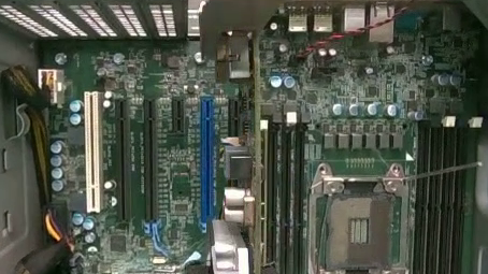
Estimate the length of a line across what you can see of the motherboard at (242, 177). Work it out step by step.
Actual span ≈ 31.2 cm
Edge pixels: (52, 182), (470, 172)
Span in pixels = √((470 − 52)² + (182 − 172)²) = 418 px
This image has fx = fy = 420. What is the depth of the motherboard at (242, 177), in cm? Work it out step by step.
Distance = focal length × actual span / span in pixels = 420 × 31.2 / 418 = 31.3 cm
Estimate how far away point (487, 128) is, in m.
0.309
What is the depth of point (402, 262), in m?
0.322
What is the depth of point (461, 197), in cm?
31.7
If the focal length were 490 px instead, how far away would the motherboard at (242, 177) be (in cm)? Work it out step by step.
Distance = focal length × actual span / span in pixels = 490 × 31.2 / 418 = 36.6 cm
